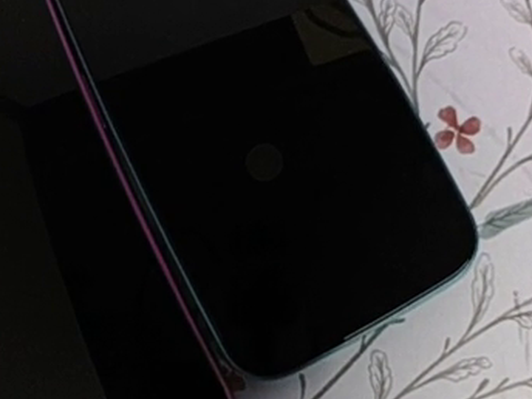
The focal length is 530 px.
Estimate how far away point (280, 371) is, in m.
0.12
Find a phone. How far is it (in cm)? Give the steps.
Location: (302, 200)
Edges: (127, 170), (368, 37)
Size in pixels = √((368 - 127)² + (170 - 37)²) = 275 px
Real size ≈ 7.1 cm
Distance from the camera = focal length · real size / size in pixels = 530 · 7.1 / 275 = 13.7 cm
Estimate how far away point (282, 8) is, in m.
0.14
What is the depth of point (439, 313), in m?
0.13
